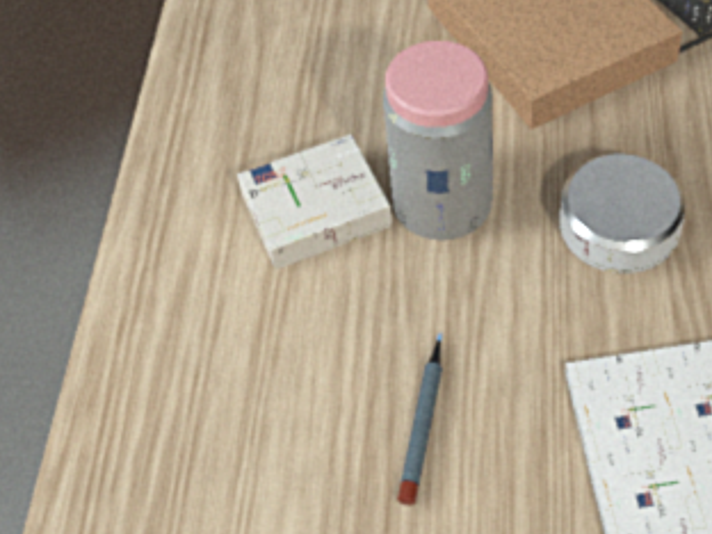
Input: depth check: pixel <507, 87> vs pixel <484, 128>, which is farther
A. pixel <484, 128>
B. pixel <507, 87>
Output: B. pixel <507, 87>
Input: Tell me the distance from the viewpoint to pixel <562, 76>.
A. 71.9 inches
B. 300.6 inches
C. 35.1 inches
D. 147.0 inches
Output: C. 35.1 inches
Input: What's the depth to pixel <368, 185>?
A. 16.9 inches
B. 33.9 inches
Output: B. 33.9 inches
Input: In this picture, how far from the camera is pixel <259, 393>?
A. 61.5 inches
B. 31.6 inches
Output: B. 31.6 inches
